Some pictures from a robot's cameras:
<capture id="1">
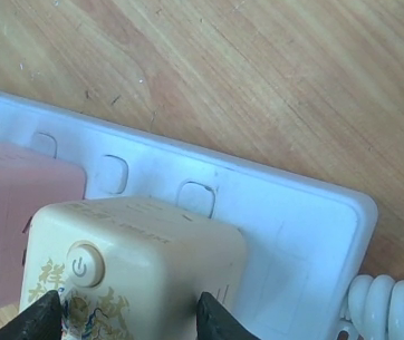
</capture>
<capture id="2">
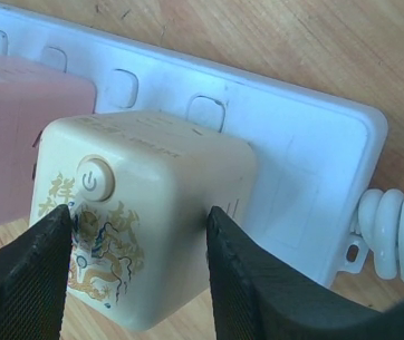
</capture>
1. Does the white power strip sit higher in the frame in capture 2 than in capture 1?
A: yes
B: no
A
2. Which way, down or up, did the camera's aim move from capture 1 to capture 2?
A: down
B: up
A
